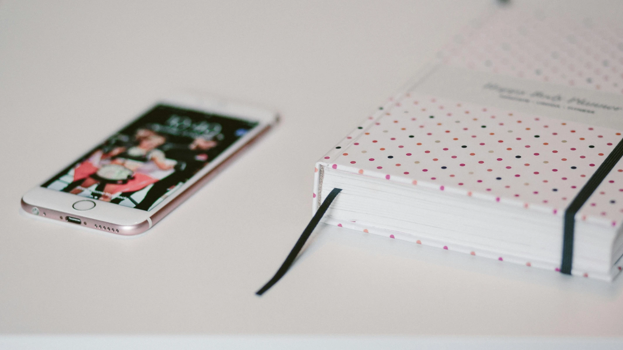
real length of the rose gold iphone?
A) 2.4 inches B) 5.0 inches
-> B
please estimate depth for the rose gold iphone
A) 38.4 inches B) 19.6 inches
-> B
